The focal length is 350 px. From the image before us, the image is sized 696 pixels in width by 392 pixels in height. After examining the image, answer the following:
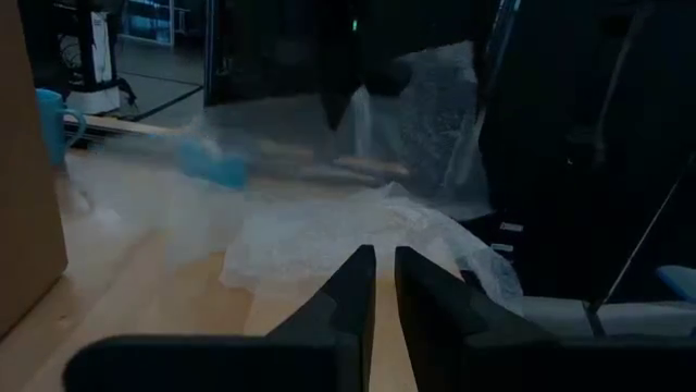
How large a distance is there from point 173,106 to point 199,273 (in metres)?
3.359

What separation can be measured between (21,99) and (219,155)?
0.283 metres

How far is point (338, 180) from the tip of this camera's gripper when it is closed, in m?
0.511

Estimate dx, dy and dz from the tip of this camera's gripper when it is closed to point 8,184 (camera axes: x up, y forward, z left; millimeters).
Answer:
(30, 141, 256)

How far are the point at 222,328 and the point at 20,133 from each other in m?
0.212

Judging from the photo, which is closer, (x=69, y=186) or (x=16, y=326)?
(x=16, y=326)

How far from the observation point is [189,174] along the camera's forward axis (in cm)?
54.3

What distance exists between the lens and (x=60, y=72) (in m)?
2.427

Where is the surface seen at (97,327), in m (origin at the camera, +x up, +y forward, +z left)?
(-0.103, 0.281, 0.204)

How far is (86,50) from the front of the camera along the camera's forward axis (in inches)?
99.32

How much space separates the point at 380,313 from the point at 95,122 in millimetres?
675

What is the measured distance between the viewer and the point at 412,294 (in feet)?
0.270

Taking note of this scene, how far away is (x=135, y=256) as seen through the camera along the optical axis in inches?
14.44

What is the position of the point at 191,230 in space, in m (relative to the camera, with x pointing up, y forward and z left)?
(-0.038, 0.429, 0.194)

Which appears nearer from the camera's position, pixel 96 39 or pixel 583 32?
pixel 583 32

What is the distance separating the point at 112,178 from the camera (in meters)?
0.512

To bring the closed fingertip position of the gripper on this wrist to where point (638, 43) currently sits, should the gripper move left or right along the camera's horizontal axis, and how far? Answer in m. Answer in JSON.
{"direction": "right", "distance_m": 0.535}

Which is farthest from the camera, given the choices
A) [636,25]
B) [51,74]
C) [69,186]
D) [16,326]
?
[51,74]

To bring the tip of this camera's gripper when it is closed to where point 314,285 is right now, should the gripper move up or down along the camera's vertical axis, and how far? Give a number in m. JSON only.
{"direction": "down", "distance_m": 0.074}

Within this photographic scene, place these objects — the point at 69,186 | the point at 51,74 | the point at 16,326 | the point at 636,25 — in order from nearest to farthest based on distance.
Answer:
the point at 16,326, the point at 69,186, the point at 636,25, the point at 51,74

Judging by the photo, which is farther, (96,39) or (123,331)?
(96,39)

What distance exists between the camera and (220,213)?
0.477 m

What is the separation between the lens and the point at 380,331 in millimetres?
339

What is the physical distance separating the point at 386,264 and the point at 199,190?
0.984 feet

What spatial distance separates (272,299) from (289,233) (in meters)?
0.130

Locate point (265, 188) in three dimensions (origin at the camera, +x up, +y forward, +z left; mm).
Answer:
(17, 567, 137)

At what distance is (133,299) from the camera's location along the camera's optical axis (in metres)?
0.313
